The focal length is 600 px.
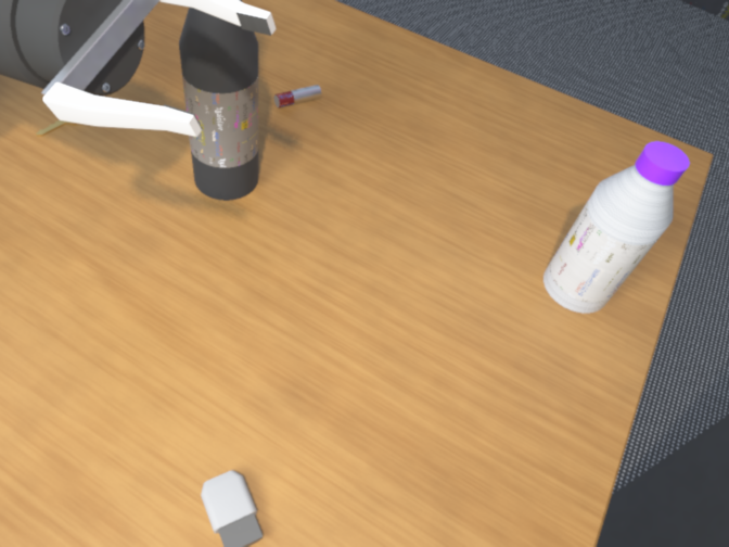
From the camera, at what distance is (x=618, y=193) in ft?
1.432

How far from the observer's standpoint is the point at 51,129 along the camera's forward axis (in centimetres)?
56.0

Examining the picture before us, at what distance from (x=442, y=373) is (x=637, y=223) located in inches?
6.94

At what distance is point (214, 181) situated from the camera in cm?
52.1

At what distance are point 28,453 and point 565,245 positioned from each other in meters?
0.423

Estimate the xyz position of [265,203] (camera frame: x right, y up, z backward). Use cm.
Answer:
(-9.1, 6.4, -54.3)

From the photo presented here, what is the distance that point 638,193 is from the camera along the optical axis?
0.428m

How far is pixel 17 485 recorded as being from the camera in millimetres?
365

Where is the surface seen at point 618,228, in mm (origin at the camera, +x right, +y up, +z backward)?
(182, 32, -440)

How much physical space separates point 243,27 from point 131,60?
7.6cm

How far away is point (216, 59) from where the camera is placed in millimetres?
428

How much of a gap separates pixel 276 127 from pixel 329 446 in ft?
1.121

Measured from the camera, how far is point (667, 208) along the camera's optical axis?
43.4 centimetres

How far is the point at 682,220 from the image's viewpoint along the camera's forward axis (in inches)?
23.87

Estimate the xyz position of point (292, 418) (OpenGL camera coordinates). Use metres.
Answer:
(-0.051, -0.102, -0.420)

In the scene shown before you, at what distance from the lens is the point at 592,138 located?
0.671 m
